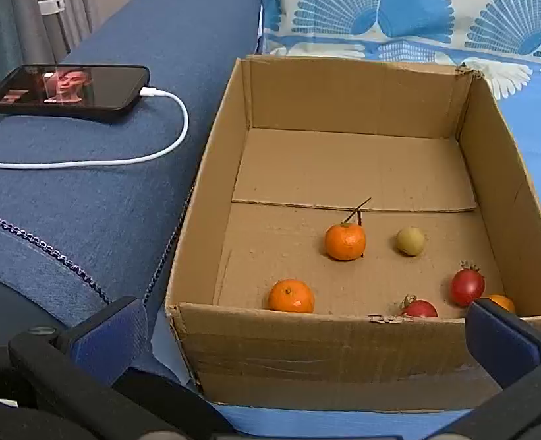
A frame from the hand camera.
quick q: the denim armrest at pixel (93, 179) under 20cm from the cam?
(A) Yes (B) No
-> B
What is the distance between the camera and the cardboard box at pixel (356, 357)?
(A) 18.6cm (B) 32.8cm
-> B
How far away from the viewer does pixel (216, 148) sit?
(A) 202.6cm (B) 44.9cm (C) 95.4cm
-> B
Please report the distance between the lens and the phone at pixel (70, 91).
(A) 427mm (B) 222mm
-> A
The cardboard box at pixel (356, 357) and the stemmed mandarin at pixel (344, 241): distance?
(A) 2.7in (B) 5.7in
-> B
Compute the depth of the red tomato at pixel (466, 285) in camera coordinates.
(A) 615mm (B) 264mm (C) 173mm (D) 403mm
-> D
